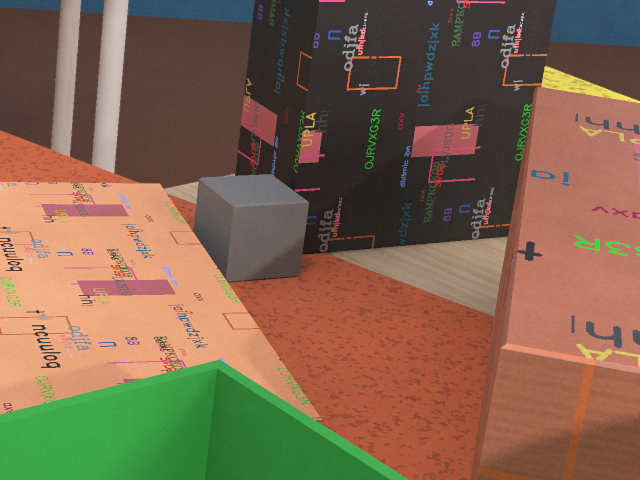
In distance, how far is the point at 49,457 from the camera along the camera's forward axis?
274mm

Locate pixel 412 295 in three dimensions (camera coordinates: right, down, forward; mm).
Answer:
(27, 16, 452)

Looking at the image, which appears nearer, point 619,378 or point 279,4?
point 619,378

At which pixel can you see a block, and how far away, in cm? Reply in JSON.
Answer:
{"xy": [251, 226], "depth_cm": 43.8}

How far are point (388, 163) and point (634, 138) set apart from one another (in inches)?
3.82

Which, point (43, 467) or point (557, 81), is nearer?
point (43, 467)

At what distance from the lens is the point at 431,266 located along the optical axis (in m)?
0.478

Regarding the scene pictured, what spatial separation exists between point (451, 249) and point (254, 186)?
7.8 cm

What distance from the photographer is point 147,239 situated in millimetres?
431

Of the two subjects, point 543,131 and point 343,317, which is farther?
point 343,317

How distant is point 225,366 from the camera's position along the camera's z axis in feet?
0.972

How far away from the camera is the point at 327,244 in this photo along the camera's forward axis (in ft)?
1.554

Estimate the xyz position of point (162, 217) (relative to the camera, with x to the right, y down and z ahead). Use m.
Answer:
(-0.046, -0.007, 0.449)

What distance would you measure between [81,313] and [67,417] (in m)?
0.106

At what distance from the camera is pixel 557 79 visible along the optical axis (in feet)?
1.956

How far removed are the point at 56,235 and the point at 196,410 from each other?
143 millimetres

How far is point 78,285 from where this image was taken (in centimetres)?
39.4

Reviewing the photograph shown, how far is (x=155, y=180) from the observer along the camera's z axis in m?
2.523
